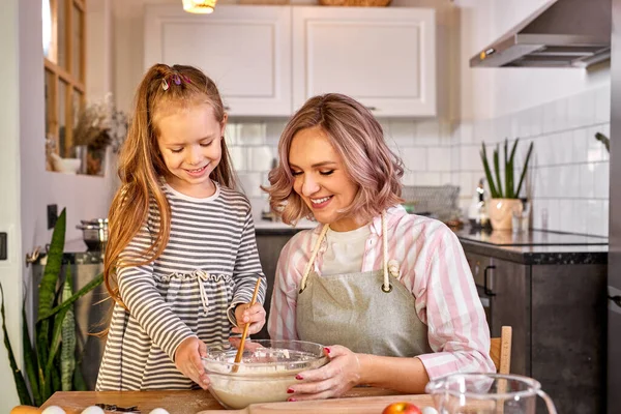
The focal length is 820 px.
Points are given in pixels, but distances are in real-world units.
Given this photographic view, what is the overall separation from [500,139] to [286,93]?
1.33 meters

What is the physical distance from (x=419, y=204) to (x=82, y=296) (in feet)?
9.19

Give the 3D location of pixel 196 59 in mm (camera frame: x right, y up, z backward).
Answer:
(-700, 902, -5020)

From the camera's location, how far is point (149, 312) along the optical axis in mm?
1559

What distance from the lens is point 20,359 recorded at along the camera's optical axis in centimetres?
298

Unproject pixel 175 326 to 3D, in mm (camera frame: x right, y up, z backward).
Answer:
(-248, -219, -1504)

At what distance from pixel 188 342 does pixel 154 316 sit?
146 millimetres

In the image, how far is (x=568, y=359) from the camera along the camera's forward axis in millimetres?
2877

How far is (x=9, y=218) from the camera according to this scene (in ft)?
9.50

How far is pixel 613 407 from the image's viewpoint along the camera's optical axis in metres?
2.68

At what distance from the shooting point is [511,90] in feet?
15.0

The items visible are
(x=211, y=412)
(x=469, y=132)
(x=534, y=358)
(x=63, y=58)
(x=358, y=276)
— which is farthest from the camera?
(x=469, y=132)

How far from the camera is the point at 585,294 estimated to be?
2.88 metres

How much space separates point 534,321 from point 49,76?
2592mm

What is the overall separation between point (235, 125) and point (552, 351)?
124 inches

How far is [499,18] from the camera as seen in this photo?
4.64m

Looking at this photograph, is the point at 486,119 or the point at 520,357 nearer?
the point at 520,357

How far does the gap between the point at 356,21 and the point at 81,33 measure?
1681 mm

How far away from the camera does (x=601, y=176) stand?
11.4ft

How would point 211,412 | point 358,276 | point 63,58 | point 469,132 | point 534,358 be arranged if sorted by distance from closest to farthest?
point 211,412, point 358,276, point 534,358, point 63,58, point 469,132

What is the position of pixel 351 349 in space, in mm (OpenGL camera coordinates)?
(81, -283, -1633)

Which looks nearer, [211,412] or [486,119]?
[211,412]
